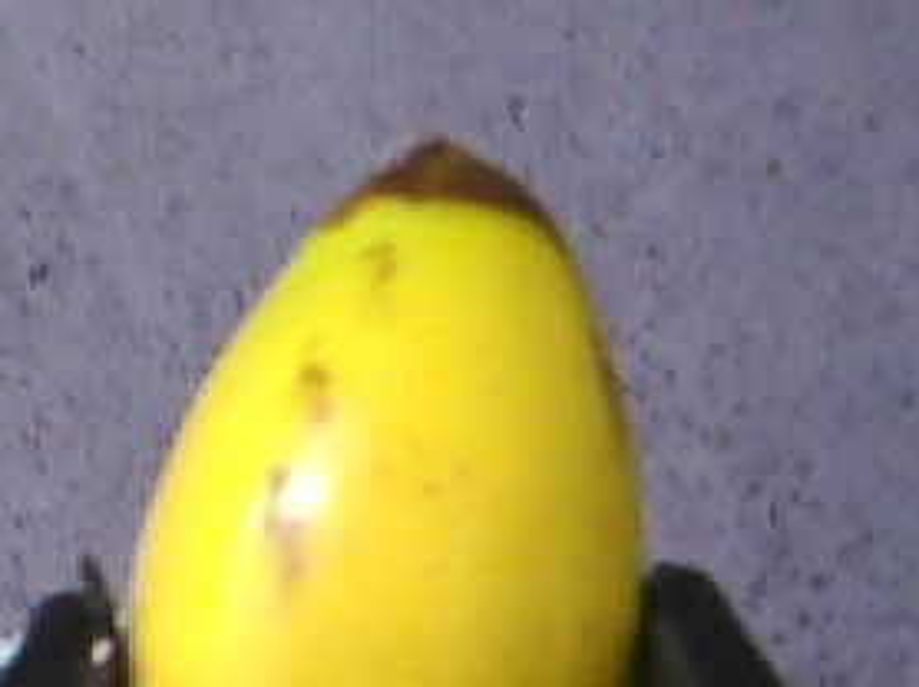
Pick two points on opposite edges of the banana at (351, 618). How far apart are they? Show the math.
Physical size ≈ 3.2 cm
Edge pixels: (133, 601), (631, 640)
Size in the image = √((631 − 133)² + (640 − 601)²) = 500 px
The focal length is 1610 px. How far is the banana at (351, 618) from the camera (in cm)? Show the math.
Distance from the camera = focal length × physical size / size in the image = 1610 × 3.2 / 500 = 10.3 cm
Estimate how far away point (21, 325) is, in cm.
42.4
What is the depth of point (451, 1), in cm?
48.8
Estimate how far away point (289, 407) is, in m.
0.103
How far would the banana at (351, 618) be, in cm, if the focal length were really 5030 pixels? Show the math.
Distance from the camera = focal length × physical size / size in the image = 5030 × 3.2 / 500 = 32.2 cm
